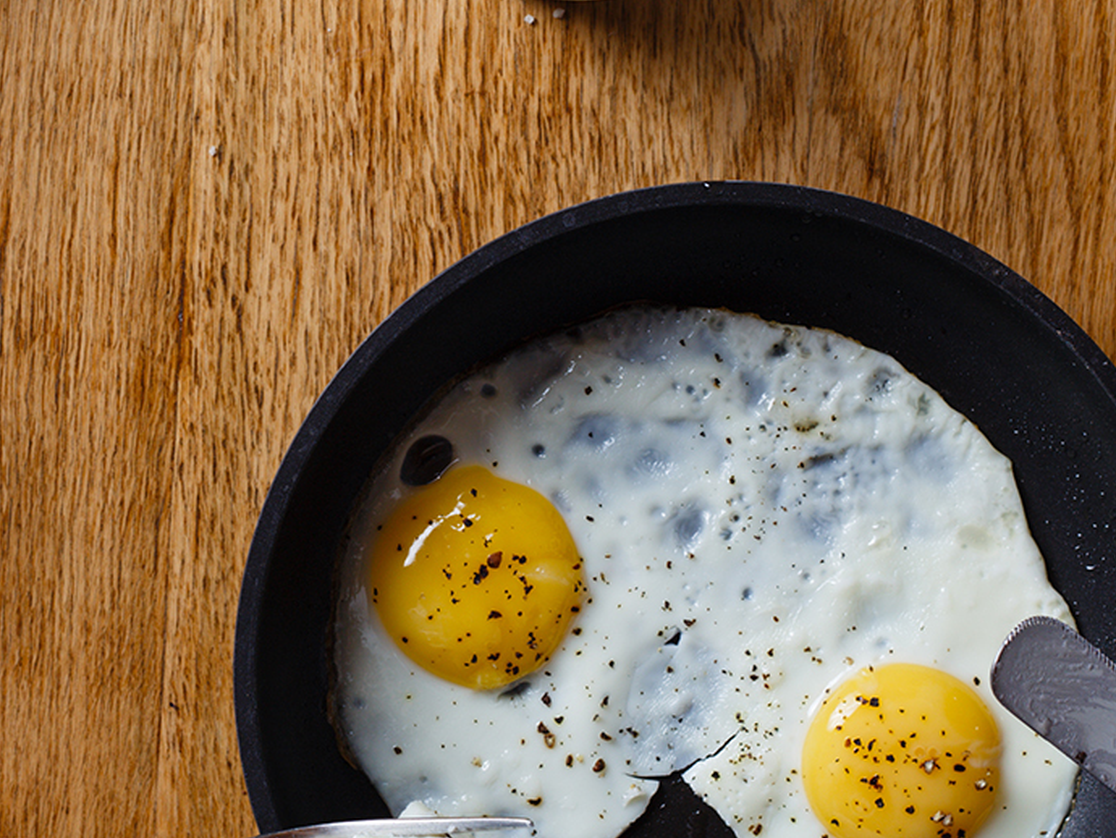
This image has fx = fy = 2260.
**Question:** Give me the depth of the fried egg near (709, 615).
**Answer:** 0.505 m

